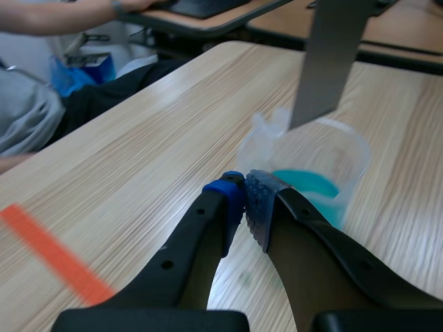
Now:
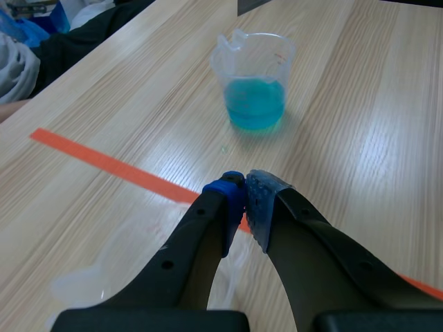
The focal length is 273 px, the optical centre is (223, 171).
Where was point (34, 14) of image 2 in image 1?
[86, 64]
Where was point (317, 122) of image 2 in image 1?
[391, 249]
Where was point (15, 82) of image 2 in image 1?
[30, 133]
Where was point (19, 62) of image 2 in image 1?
[39, 112]
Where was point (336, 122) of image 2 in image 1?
[422, 253]
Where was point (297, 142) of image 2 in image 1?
hidden
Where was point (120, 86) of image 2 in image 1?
[125, 157]
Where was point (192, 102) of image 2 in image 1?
hidden
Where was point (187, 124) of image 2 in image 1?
hidden
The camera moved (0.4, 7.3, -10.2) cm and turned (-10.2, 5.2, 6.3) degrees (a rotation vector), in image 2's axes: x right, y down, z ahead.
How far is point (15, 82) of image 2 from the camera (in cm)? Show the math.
In image 1: (30, 133)
Lens distortion: small
Corrected for the turn = (30, 133) rotated by (10.2, -5.2, -6.3) degrees = (-24, 103)
Shift in x = -24 - 15 = -39 px
Pixels from centre = -24 - 223 = -247 px
Depth = (focal length * move right - pixels from centre * move ahead) / shift = (273 * 0.4 - (-247) * (-10.2)) / (-39) = (109.2 - 2519.4) / (-39) = -2410.2 / (-39) = 61.8 cm
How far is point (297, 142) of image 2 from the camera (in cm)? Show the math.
In image 1: hidden, so can't triangulate
Depth: about 33.3 cm
